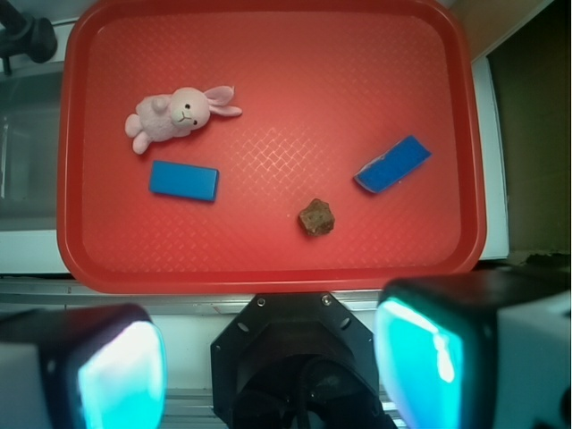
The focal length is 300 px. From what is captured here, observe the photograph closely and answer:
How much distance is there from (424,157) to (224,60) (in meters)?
0.219

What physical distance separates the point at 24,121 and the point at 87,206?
0.126 meters

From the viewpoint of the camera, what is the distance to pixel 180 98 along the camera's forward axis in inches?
9.96

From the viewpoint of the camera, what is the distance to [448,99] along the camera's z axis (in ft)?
0.966

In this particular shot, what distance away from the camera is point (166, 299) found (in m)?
0.284

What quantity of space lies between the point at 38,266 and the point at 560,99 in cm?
52.1

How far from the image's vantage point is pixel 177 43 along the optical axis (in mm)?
289

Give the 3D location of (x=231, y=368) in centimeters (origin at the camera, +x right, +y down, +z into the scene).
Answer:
(-3.7, 13.6, 26.3)

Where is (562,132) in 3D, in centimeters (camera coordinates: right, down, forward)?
(25.6, -7.6, 22.9)

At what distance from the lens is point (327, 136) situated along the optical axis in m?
0.289

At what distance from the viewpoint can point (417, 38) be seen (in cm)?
29.8

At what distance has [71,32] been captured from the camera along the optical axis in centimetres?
27.2

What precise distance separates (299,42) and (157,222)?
0.755 feet

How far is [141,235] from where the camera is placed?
11.05 inches

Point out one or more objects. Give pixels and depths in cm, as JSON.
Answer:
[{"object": "tray", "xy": [269, 269], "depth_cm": 28.2}, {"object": "blue sponge", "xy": [392, 164], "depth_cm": 27.7}]
